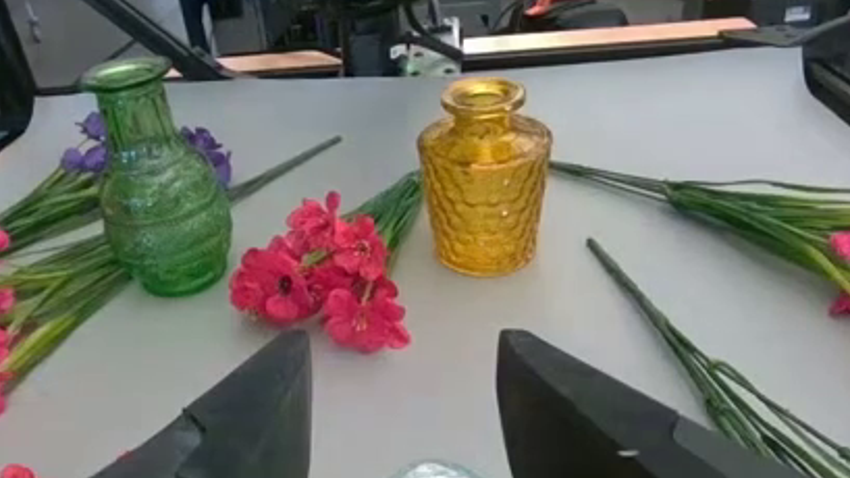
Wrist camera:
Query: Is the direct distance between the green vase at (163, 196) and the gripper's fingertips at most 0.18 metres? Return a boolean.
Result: false
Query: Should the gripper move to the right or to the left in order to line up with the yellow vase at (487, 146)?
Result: right
